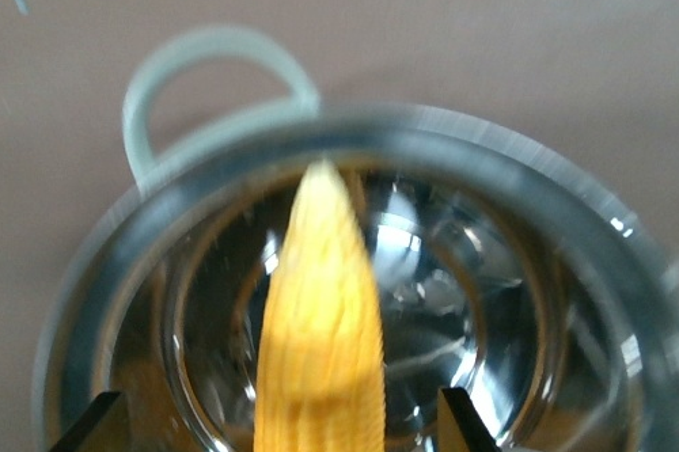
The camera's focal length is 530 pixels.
Input: how far is the corn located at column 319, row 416 off the gripper centerline, left or right? Use centimetres. Leave out the unit. Count left as positive.
Output: -1.0
Input: To have my jaws aim straight at the corn, which way in my camera view: up or down?
Output: down
Input: What's the z-distance of the corn from the camera? Use centimetres. Leave out the unit.
Output: 17.8
